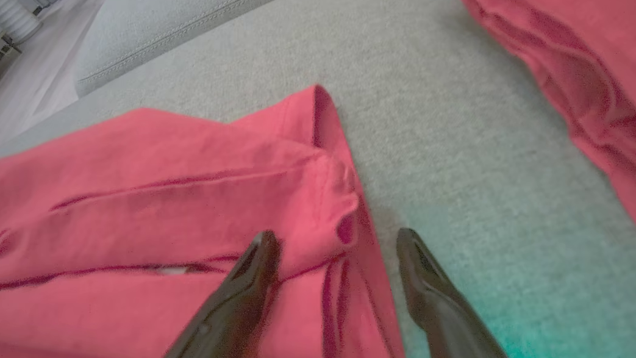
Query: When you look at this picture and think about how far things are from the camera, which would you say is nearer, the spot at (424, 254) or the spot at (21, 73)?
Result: The spot at (424, 254)
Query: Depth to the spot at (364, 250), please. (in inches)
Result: 3.7 inches
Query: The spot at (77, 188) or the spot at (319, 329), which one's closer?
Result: The spot at (319, 329)
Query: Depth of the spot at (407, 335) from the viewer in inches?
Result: 3.1 inches
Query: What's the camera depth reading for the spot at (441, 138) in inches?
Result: 4.4 inches
